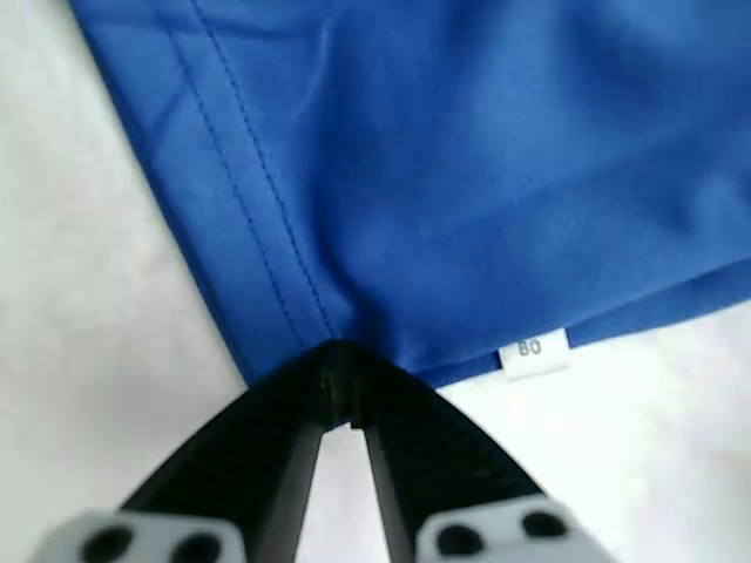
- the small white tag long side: 15 millimetres.
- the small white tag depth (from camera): 116 millimetres.
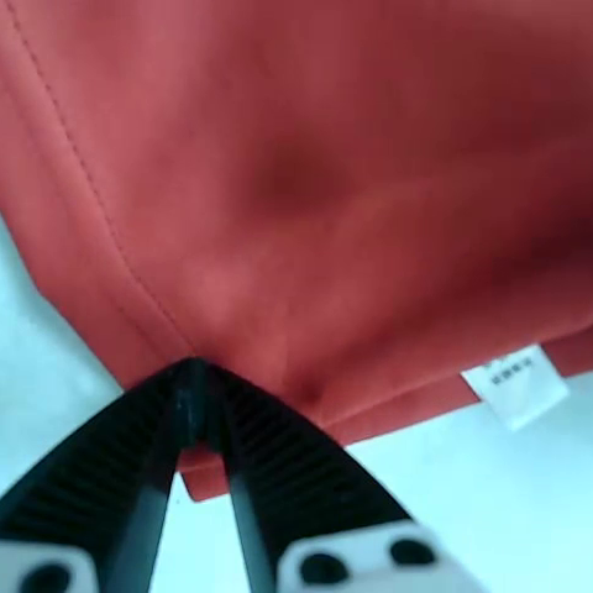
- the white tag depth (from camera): 124 millimetres.
